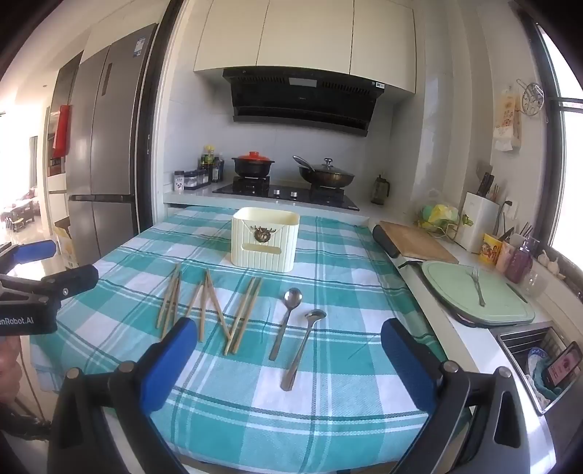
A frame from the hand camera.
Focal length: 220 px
### distance from camera to the point at (202, 147), in metres? Number only.
1.32

### Farther one, the point at (324, 416) or the point at (232, 121)?
point at (232, 121)

### Which one is farther, camera-wise: the point at (462, 278) or the point at (335, 119)?
point at (335, 119)

### How far off is the point at (306, 185) from whoever took this picture, in metres? Number only.
1.50

### I'd like to know the distance between the point at (324, 416) and the point at (202, 115). Use metres. Number only.
1.59

### The point at (202, 115) — depth, in metres? Number only.
1.20

